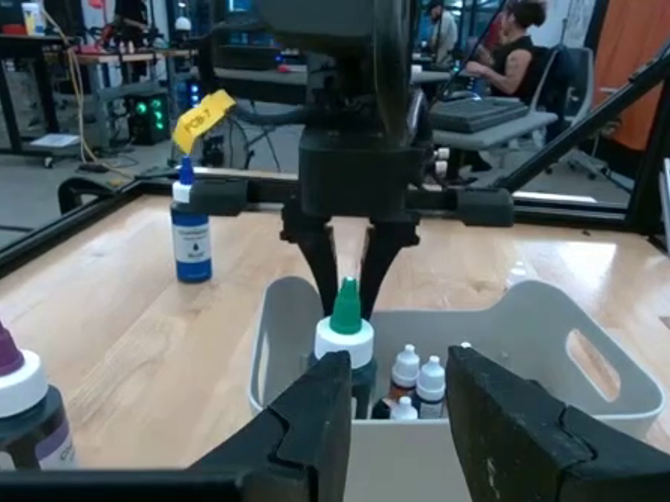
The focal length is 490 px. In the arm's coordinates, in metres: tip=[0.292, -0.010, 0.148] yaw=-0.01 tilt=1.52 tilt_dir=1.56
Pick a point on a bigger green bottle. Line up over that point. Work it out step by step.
Bigger green bottle: at (344, 338)
Where the gripper would land: below the image
Gap right in the image ≈ -0.008 m
Gap up in the image ≈ 0.122 m
Image right, in the arm's axes = (cos(yaw), sin(yaw)) = (cos(-0.01), sin(-0.01)) = (1.000, -0.010)
Image up, in the arm's axes = (-sin(yaw), cos(yaw)) = (0.010, 1.000)
Move = gap right * image right + gap up * image up = -0.008 * (1.000, -0.010) + 0.122 * (0.010, 1.000) = (-0.007, 0.122) m
Goal = tip + move = (0.292, -0.010) + (-0.007, 0.122) = (0.285, 0.112) m
Distance to move = sqrt((-0.007)^2 + 0.122^2) = 0.122 m
Lined up before moving (within 0.02 m)? 0.122 >= 0.02, so no
